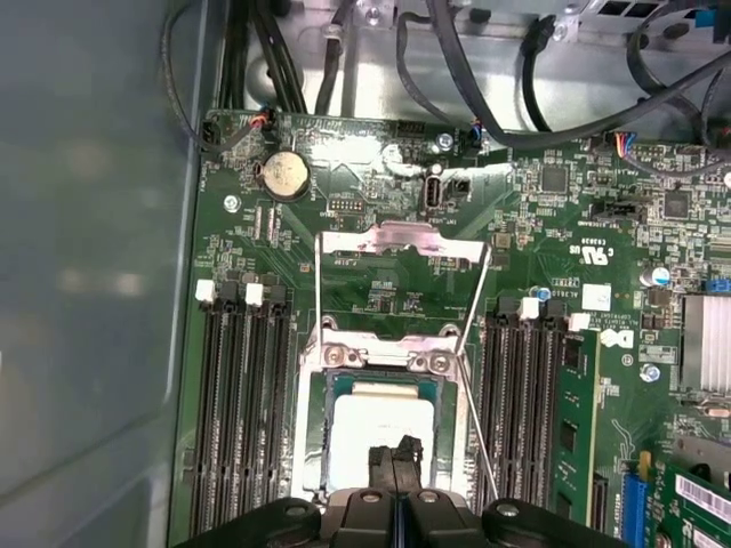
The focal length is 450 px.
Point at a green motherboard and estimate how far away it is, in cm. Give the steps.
Position in the image: (305, 262)
Edges: (186, 329), (684, 331)
Apparent size = √((684 − 186)² + (331 − 329)²) = 498 px
Actual size ≈ 22.8 cm
Depth = focal length × actual size / apparent size = 450 × 22.8 / 498 = 20.6 cm
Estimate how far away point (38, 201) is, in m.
0.11
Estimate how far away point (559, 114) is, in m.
0.22
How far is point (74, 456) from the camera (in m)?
0.13
